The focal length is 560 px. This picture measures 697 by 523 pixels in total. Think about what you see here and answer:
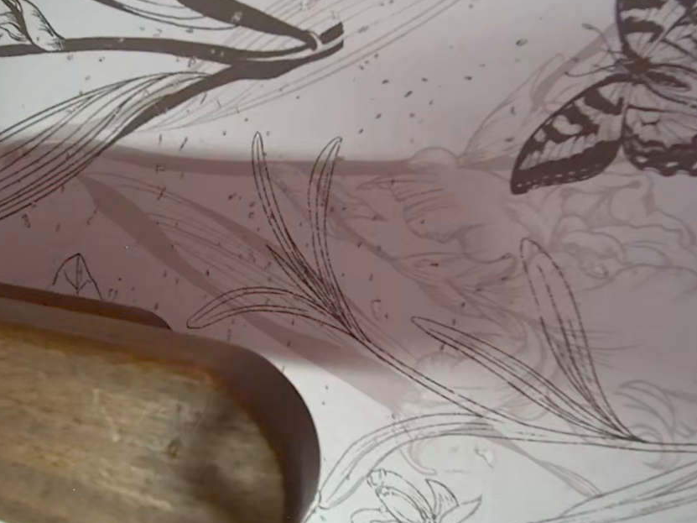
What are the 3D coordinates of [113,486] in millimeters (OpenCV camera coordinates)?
(-53, 47, 118)

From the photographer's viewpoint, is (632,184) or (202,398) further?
(632,184)

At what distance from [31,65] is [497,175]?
19.7 centimetres

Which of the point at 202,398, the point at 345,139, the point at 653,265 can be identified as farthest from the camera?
the point at 345,139

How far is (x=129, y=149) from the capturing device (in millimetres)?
220

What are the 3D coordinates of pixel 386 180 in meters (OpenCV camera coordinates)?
(0.011, -0.026, 0.201)

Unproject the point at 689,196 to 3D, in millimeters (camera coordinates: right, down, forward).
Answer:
(99, -18, 185)

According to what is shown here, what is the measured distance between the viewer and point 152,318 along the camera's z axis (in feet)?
0.687

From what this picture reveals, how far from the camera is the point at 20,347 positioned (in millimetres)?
120

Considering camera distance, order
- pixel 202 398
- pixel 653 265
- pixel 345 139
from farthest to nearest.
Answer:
pixel 345 139
pixel 653 265
pixel 202 398

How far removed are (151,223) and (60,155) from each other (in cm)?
5.2

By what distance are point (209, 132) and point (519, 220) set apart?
11.6 centimetres

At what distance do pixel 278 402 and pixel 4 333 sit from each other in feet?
0.221

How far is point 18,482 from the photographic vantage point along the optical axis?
12.4 centimetres

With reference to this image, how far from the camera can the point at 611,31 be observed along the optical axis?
0.195 metres

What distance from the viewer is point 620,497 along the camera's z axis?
17.8cm

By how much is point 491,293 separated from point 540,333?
0.019 meters

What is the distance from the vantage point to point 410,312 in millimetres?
194

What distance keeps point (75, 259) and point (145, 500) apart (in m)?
0.131

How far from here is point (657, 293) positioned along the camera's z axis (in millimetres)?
183

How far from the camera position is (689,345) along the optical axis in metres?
0.180

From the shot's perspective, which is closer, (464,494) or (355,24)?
(464,494)

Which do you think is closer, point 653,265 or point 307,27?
point 653,265
